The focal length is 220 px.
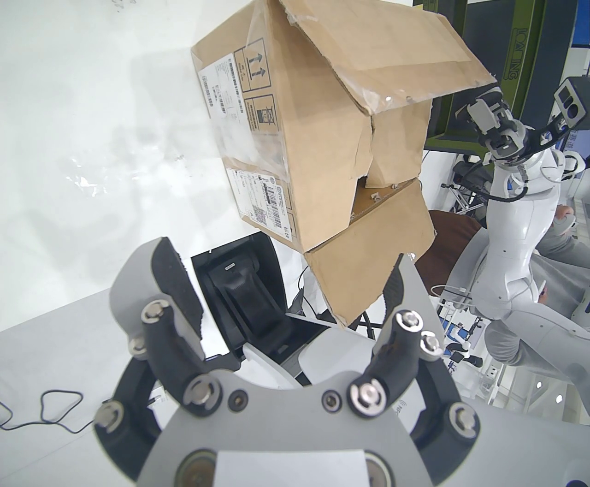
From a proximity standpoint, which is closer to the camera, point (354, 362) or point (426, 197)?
point (354, 362)

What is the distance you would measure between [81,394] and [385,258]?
134.6 centimetres

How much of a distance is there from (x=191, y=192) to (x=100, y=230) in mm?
122

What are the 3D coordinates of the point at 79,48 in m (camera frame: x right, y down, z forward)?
(-0.204, -0.194, 0.189)

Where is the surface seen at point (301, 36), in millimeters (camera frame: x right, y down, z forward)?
(12, -166, 165)

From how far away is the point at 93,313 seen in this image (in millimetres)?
825

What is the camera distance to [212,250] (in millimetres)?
810

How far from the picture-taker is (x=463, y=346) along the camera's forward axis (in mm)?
3791

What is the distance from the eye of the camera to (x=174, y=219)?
1.030 ft

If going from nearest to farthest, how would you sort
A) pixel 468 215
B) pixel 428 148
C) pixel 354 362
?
pixel 354 362
pixel 428 148
pixel 468 215

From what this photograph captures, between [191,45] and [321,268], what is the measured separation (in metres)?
0.314

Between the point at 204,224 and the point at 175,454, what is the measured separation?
1.075ft

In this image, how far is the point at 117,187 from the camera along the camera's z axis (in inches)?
10.07

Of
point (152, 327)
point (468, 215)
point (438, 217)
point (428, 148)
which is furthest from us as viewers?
point (468, 215)

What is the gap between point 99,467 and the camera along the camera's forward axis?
1.034m

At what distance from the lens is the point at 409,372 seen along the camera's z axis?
0.227 feet

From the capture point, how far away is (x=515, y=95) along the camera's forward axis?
0.670 meters

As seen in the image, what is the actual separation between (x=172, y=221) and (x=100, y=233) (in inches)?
3.36

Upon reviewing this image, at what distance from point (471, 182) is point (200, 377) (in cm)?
369.4

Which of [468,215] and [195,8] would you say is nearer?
[195,8]

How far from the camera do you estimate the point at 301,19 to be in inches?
5.24

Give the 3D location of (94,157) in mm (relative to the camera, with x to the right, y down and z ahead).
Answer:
(-214, -98, 231)

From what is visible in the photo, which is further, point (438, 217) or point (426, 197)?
point (426, 197)
